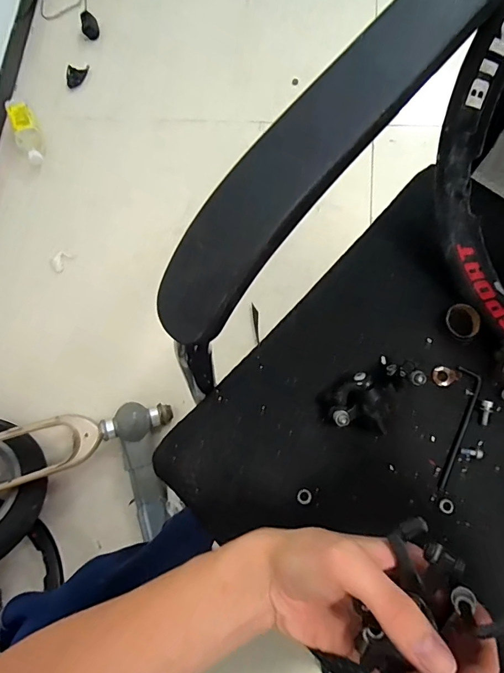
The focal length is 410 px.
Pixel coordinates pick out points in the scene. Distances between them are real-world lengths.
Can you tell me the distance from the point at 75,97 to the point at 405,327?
3.510 feet

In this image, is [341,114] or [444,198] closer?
[341,114]

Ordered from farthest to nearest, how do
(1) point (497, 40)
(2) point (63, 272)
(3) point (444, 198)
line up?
(2) point (63, 272) → (3) point (444, 198) → (1) point (497, 40)

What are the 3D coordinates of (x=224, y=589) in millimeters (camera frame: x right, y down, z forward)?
(-17, 158, 258)

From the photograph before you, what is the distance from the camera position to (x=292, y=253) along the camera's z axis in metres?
0.956

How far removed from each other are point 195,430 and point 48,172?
3.087 feet

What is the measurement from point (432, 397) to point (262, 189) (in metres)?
0.263

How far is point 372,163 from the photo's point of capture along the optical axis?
93.3 cm

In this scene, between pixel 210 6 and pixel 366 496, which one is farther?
pixel 210 6

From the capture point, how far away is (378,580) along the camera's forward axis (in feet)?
0.669

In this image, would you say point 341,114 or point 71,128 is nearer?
point 341,114

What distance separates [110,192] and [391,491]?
3.065ft

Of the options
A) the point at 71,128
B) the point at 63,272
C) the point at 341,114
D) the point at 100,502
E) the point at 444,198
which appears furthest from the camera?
the point at 71,128

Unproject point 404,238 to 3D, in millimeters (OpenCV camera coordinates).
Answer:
(156, -100, 423)

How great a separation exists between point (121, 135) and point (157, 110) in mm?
110

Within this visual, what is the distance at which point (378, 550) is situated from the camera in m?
0.244

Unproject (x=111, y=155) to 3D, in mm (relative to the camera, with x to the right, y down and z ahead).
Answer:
(-353, -453, 1036)

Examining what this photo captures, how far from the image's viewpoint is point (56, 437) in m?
0.853

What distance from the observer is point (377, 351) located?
38.6cm

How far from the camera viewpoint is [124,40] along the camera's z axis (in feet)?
3.597

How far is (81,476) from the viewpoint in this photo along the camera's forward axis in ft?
2.730

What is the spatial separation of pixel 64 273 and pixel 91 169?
0.962 ft

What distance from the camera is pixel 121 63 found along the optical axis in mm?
1087
